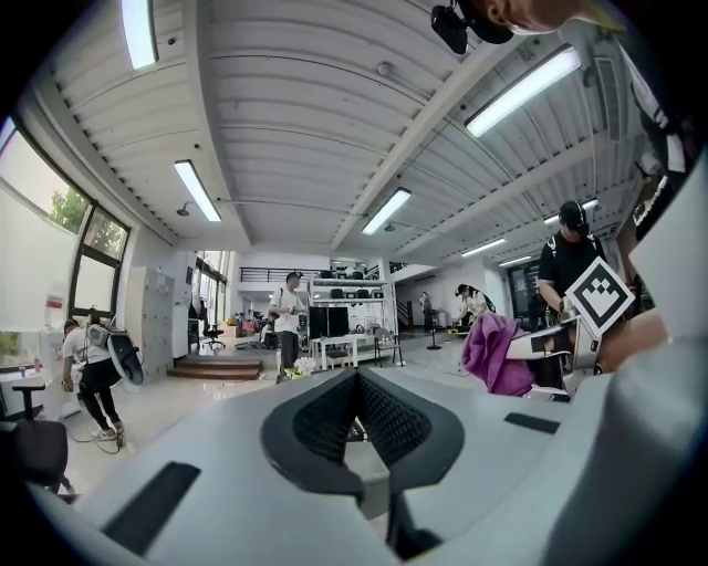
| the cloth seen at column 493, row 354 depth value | 7.8 in |
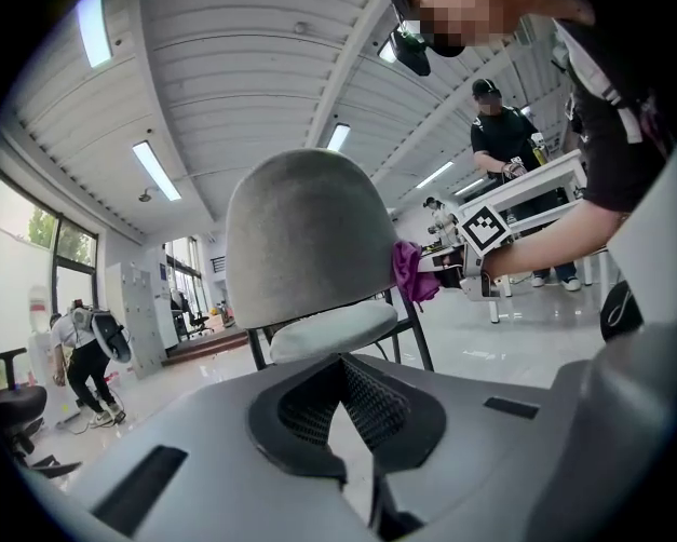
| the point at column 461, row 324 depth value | 43.8 in |
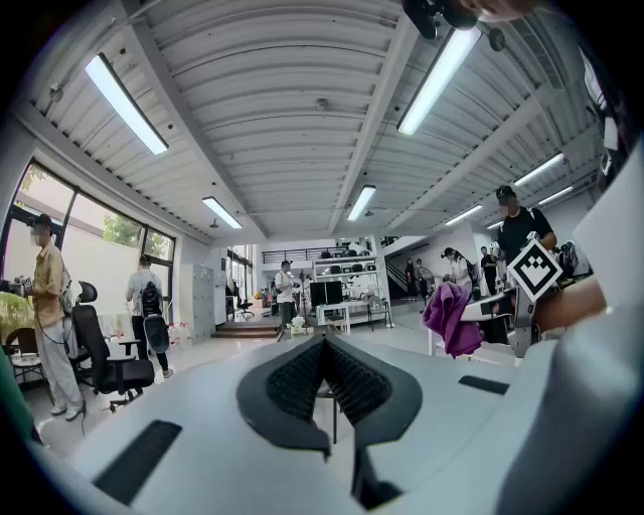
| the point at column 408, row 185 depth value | 108.3 in |
